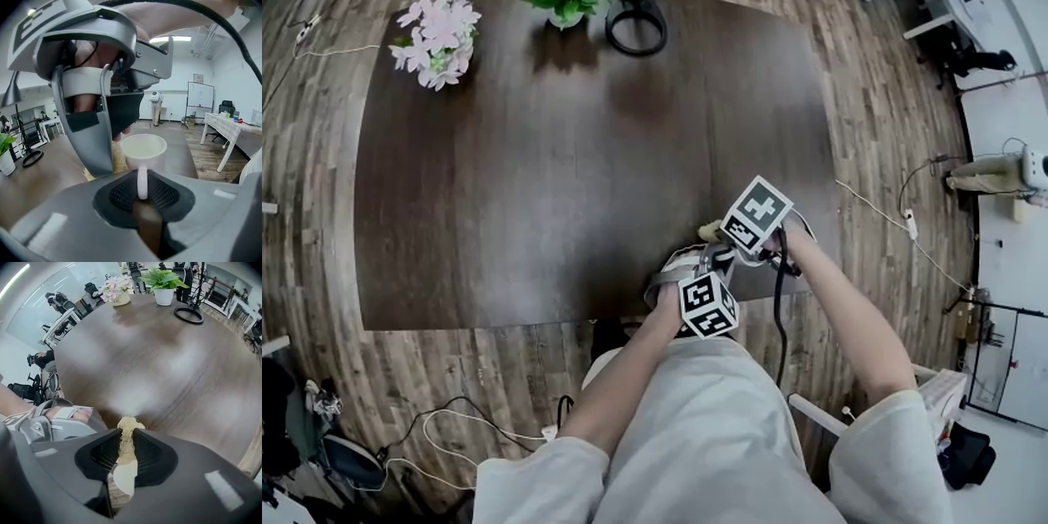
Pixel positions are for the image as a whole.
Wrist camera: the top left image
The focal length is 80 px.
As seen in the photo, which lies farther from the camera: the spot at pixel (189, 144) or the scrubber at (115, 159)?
the spot at pixel (189, 144)

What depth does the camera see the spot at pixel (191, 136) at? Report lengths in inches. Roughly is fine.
79 in

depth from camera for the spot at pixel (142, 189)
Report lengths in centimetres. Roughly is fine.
8 cm

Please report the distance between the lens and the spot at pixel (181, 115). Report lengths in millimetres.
3138 mm

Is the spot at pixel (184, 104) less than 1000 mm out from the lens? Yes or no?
no

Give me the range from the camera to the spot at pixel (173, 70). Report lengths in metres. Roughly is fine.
2.56 m

